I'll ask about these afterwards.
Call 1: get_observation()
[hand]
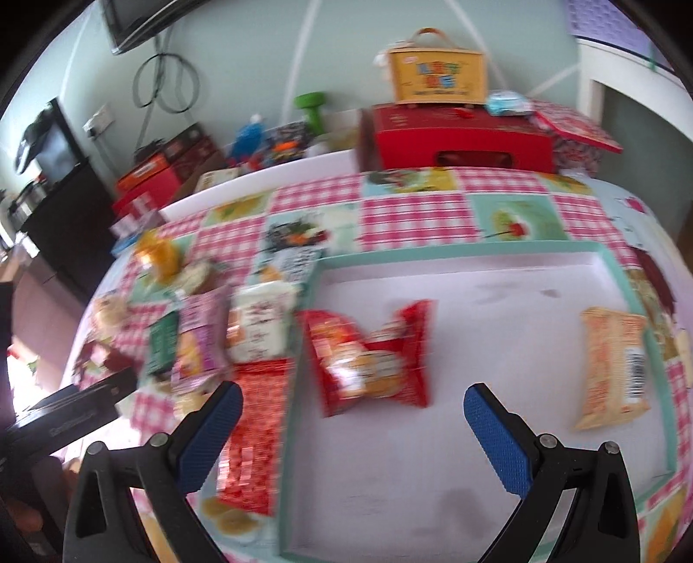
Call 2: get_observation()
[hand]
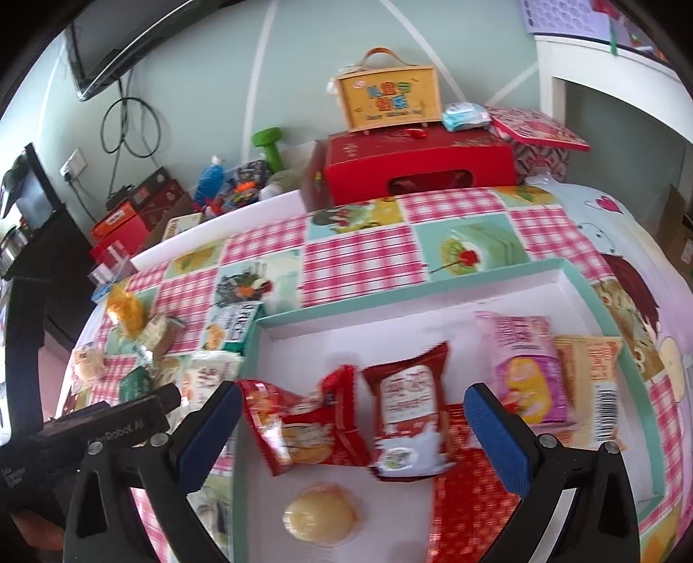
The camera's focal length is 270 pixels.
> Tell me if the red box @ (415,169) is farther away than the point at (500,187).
Yep
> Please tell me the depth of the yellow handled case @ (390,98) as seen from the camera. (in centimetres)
Roughly 41.1 centimeters
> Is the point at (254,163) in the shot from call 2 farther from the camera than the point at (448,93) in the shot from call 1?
Yep
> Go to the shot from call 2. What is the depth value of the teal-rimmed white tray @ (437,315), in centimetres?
Roughly 21.7 centimeters
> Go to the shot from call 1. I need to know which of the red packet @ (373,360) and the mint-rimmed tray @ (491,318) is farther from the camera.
The mint-rimmed tray
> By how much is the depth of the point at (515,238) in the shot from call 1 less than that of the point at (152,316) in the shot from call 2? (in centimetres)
7.5 centimeters
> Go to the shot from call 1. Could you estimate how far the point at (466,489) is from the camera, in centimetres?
Roughly 12.6 centimeters
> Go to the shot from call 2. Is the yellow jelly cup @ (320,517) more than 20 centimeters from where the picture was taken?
Nope
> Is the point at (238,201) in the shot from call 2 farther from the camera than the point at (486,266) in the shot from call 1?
Yep
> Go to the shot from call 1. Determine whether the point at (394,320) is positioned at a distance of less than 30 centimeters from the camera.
Yep
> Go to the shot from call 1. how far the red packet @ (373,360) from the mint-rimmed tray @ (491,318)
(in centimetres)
Roughly 11.4 centimeters
